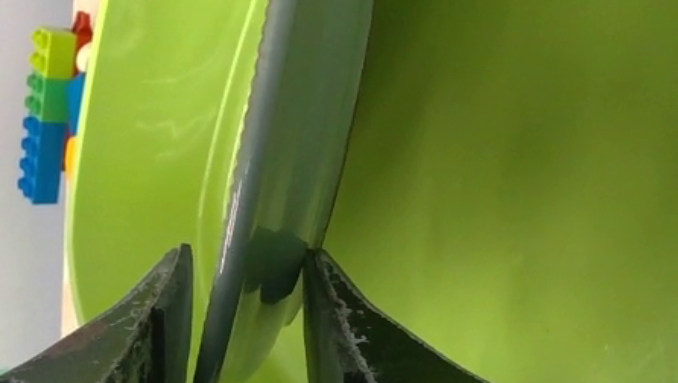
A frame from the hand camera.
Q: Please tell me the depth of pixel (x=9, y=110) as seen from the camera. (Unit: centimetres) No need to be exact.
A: 55
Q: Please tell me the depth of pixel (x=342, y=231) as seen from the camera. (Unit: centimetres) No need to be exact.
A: 27
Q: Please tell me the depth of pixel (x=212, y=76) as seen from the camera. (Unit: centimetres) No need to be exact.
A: 30
